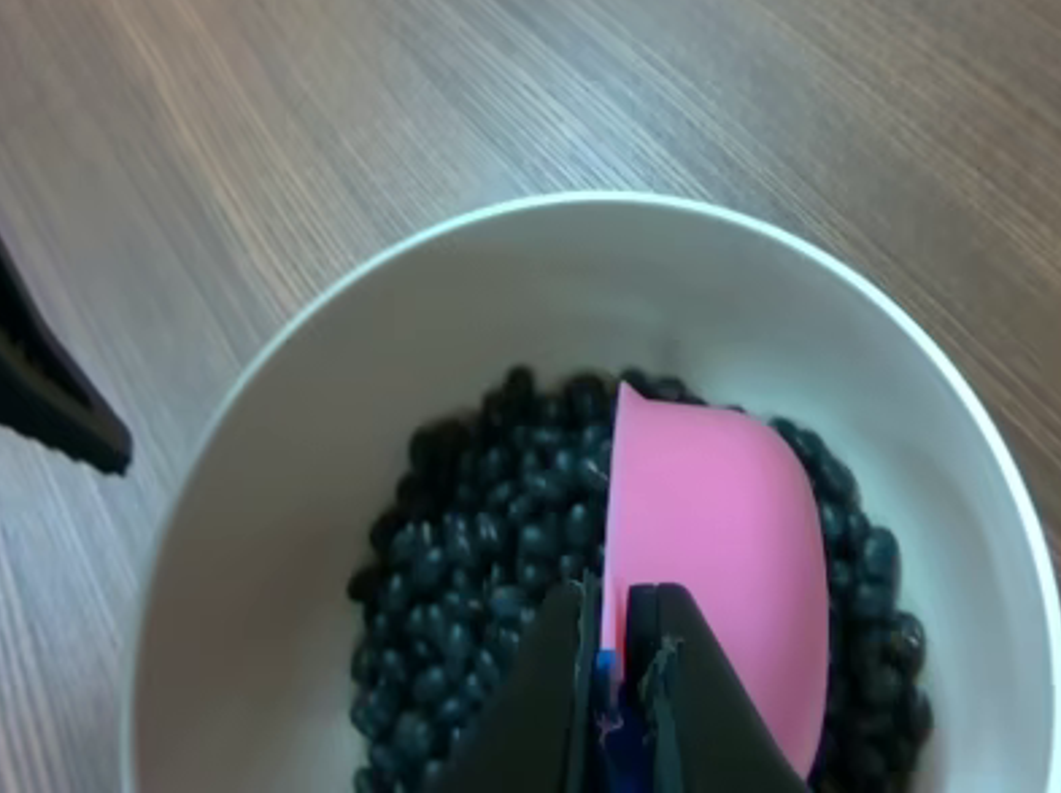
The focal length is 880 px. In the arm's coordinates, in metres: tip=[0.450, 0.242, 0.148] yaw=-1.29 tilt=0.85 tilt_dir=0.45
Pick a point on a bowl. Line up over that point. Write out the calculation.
Bowl: pixel (568, 281)
Going straight down, the gripper lands at: (729, 662)
Gap right in the picture ≈ -0.029 m
Gap up in the picture ≈ 0.081 m
Picture right, in the arm's axes = (cos(yaw), sin(yaw)) = (cos(-1.29), sin(-1.29)) = (0.277, -0.961)
Picture up, in the arm's axes = (-sin(yaw), cos(yaw)) = (0.961, 0.277)
Move = gap right × picture right + gap up × picture up = -0.029 × (0.277, -0.961) + 0.081 × (0.961, 0.277) = (0.070, 0.050) m
Goal = tip + move = (0.450, 0.242) + (0.070, 0.050) = (0.520, 0.292) m
Length of the move = √(0.070² + 0.050²) = 0.086 m
Lined up before the move (within 0.02 m)? 0.086 ≥ 0.02, so no
